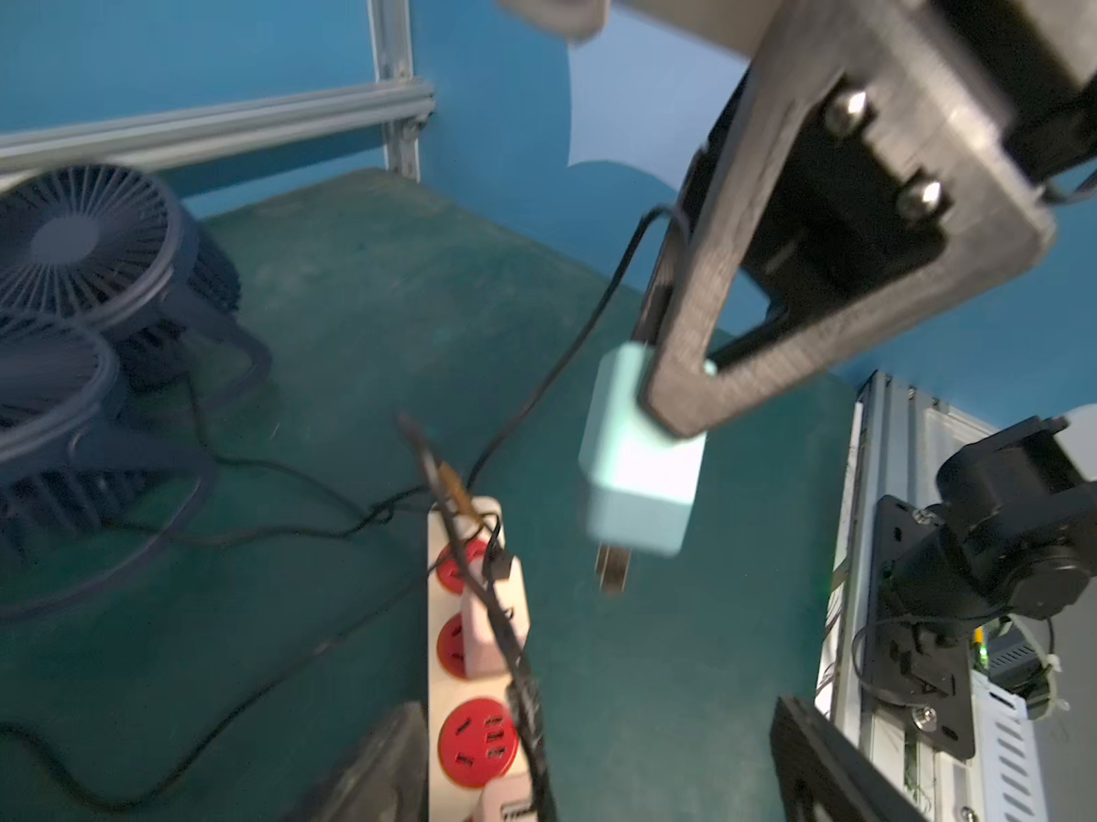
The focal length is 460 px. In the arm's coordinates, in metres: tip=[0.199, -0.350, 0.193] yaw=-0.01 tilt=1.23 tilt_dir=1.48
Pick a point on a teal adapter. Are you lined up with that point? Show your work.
Teal adapter: at (635, 463)
Spot straight below the gripper: (520, 813)
Offset right in the picture ~ 0.000 m
Offset up in the picture ~ 0.032 m
Picture right, in the arm's axes = (cos(yaw), sin(yaw)) = (cos(-0.01), sin(-0.01)) = (1.000, -0.010)
Picture up, in the arm's axes = (-sin(yaw), cos(yaw)) = (0.010, 1.000)
Move = offset right * picture right + offset up * picture up = 0.000 * (1.000, -0.010) + 0.032 * (0.010, 1.000) = (0.000, 0.032) m
Goal = tip + move = (0.199, -0.350) + (0.000, 0.032) = (0.199, -0.318) m
Distance to move = sqrt(0.000**2 + 0.032**2) = 0.032 m
Lined up (within 0.02 m)? 0.032 >= 0.02, so no
